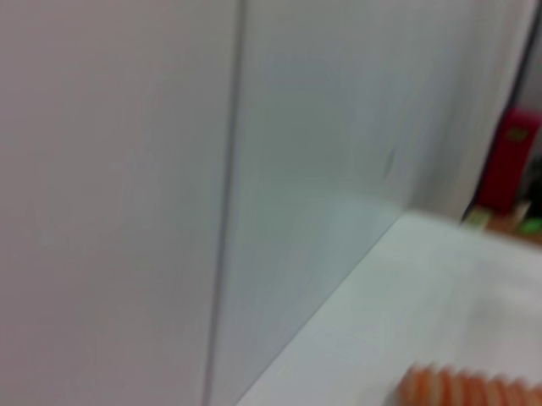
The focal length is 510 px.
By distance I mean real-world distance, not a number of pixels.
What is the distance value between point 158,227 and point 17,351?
0.086 m

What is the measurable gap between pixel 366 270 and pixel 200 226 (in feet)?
1.622

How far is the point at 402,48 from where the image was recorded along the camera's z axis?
1.733 feet

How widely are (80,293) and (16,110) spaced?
95 mm

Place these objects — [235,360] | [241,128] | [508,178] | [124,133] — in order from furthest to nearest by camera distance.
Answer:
[508,178]
[235,360]
[241,128]
[124,133]

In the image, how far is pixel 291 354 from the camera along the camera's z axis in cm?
55.2

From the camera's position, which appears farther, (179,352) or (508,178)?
(508,178)

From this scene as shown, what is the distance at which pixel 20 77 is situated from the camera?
6.95 inches

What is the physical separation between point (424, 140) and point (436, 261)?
19.1 cm

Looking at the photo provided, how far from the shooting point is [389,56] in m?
0.494

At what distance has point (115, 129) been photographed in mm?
219

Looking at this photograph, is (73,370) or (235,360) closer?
(73,370)

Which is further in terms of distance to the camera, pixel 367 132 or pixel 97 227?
pixel 367 132

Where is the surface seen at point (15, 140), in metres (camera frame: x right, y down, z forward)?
(-0.088, -0.023, 0.183)

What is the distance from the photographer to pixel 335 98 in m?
0.414

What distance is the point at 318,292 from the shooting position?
60.4cm

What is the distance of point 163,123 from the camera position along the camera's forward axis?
24.2 cm

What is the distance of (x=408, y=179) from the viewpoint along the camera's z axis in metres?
0.810

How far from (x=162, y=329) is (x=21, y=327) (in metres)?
0.107

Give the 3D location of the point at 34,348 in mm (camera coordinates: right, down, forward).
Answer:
(-101, 63, 228)

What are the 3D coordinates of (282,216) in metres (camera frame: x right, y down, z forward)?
(0.014, 0.009, 0.411)

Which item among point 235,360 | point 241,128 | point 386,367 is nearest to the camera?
point 241,128

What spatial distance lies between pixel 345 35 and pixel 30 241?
0.277 metres
